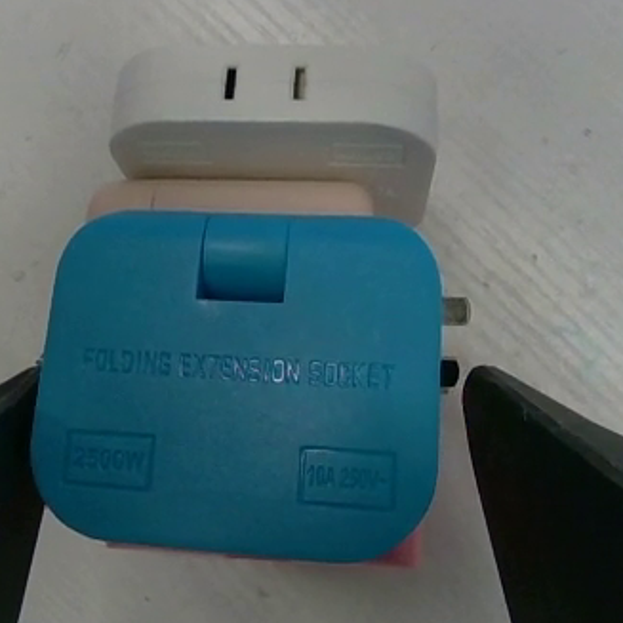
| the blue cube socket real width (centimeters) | 6.2 |
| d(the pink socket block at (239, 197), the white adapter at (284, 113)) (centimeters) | 1.8 |
